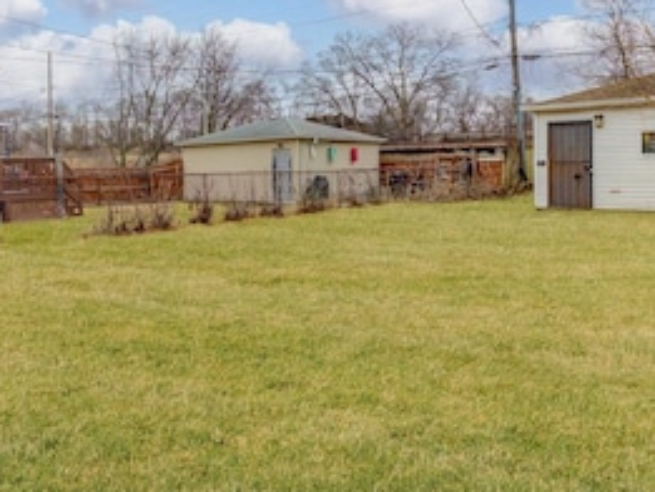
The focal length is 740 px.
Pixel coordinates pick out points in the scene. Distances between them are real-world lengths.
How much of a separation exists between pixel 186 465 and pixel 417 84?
4046cm

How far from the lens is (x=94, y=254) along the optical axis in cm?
1014

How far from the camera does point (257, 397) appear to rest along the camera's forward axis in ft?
13.4

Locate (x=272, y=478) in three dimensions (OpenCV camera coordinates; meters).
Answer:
(-0.24, 0.91, 3.06)

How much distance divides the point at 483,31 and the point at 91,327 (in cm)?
2376

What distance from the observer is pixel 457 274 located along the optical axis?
8374 mm

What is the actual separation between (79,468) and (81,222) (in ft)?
45.8

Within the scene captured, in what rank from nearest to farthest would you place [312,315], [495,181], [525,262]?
[312,315], [525,262], [495,181]

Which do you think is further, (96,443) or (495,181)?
(495,181)

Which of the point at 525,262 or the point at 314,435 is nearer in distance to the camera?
the point at 314,435

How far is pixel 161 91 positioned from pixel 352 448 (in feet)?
130

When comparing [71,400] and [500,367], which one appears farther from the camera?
[500,367]

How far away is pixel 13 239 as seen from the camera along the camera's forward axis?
1264 centimetres

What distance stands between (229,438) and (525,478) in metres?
1.25

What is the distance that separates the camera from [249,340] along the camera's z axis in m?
5.34

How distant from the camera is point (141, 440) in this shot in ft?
11.1

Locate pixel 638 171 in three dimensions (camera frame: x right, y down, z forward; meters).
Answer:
(6.88, -1.79, 17.95)

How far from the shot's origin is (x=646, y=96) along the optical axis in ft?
57.8

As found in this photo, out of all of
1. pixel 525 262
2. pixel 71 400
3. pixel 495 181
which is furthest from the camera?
pixel 495 181

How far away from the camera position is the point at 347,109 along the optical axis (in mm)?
43053

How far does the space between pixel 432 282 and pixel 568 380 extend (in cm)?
335

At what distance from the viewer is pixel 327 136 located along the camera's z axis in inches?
972

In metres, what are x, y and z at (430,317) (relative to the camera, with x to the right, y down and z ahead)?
(0.77, 0.54, 6.20)
